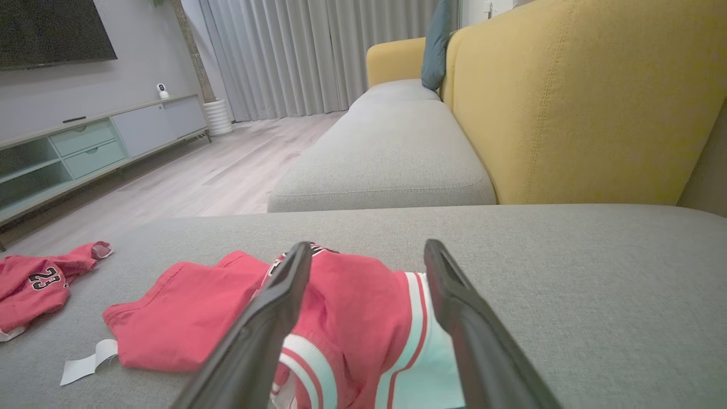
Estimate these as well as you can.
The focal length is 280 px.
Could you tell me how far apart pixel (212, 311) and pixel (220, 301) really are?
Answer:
2.4 cm.
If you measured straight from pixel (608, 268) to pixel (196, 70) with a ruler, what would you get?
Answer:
391.2 cm.
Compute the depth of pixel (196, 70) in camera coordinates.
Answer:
304.9 cm.
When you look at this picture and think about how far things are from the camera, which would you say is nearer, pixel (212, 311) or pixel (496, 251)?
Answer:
Pixel (212, 311).
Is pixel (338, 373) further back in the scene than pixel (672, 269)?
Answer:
No.
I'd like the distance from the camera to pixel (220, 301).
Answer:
29.6 cm.
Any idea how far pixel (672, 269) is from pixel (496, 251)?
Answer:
17.7 cm.
